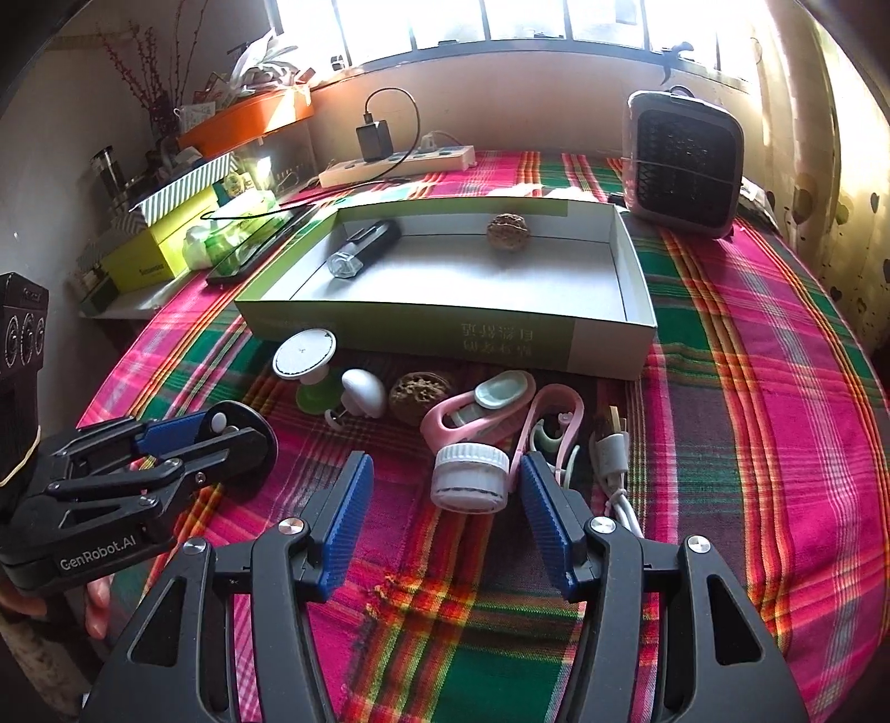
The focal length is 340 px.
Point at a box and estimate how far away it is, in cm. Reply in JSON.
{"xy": [567, 302], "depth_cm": 19.5}
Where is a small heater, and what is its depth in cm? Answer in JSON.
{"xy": [684, 147], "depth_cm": 18.6}
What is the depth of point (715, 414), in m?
0.129
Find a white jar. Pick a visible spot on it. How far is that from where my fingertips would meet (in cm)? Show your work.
Where the fingertips would meet: pixel (445, 467), depth ≈ 12.9 cm
White jar: pixel (471, 470), depth ≈ 11.0 cm
Ahead = object depth - fingertip depth = 11.0 - 12.9 = -1.9 cm
Right of the fingertips ≈ 0.8 cm
Down from the fingertips ≈ -0.4 cm
Straight-line distance = √(ahead² + right² + down²) = √((-1.9)² + 0.8² + (-0.4)²) = 2.1 cm
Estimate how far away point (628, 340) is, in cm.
13.2
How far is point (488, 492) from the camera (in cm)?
10.6
